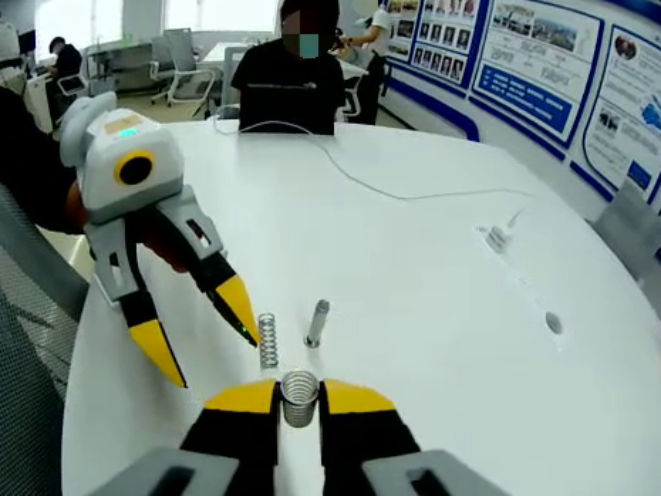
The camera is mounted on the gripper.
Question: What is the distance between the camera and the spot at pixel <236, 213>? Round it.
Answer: 40 centimetres

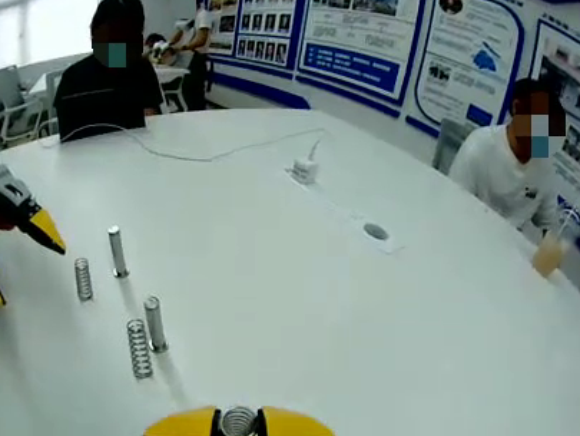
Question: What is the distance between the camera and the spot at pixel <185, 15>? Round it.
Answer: 369 centimetres

